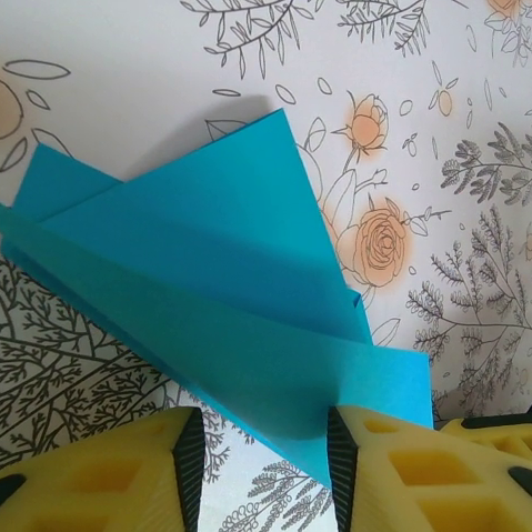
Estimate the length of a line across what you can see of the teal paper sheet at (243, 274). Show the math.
Actual span ≈ 6.0 cm
Edges: (170, 375), (308, 186)
Apparent span = √((308 − 170)² + (375 − 186)²) = 234 px
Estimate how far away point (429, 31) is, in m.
0.15
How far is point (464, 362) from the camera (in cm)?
18.4
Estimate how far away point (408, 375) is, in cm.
11.3
